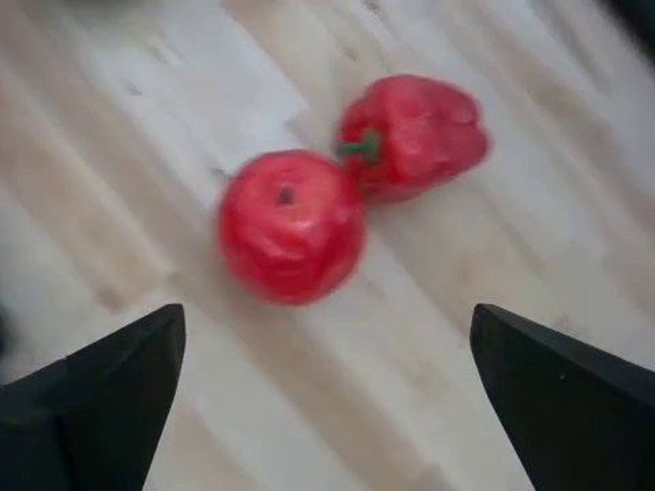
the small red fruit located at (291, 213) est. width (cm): 7.3
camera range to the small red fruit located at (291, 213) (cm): 19.9
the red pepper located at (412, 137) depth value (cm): 22.5
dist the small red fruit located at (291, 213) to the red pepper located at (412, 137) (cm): 7.9
